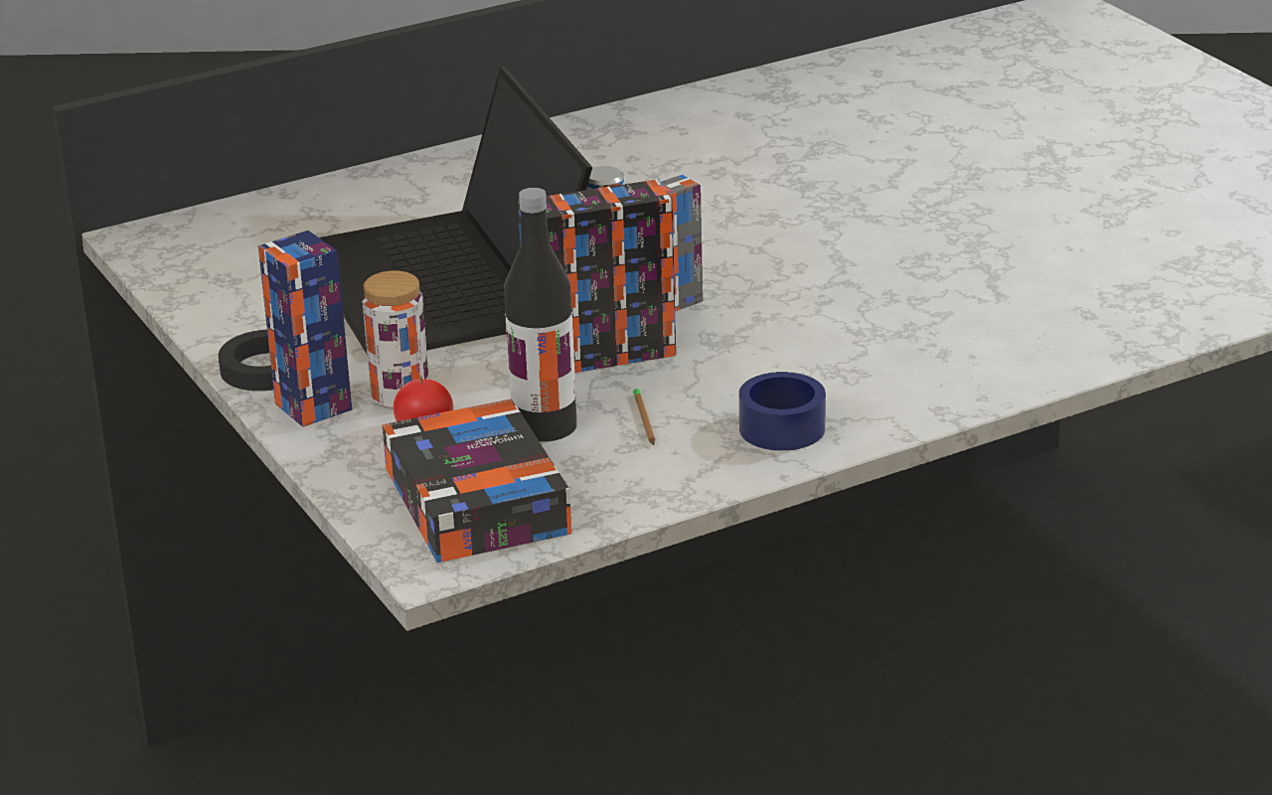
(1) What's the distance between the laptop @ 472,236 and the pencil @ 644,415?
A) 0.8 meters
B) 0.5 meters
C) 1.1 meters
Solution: B)
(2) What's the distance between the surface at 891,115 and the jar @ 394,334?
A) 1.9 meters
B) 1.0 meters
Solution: B)
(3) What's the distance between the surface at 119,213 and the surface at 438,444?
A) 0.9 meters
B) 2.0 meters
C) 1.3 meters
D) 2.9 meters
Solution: A)
